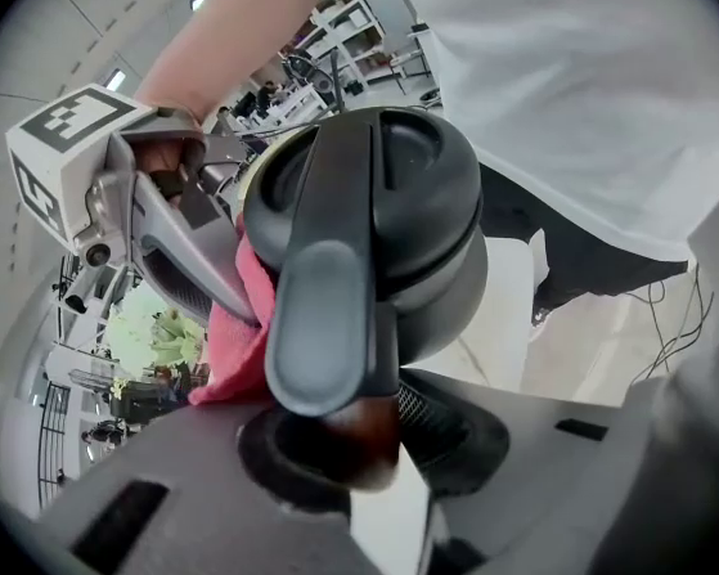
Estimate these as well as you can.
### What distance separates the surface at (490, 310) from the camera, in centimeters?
Approximately 20.3cm.

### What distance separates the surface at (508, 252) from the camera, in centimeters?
20.6cm.

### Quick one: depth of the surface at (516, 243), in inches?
Approximately 8.0in.

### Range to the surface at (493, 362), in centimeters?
It's about 18.6cm away.

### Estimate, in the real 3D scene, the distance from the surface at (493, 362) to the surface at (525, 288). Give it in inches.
Roughly 3.7in in a straight line.

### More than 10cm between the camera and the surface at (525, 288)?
yes

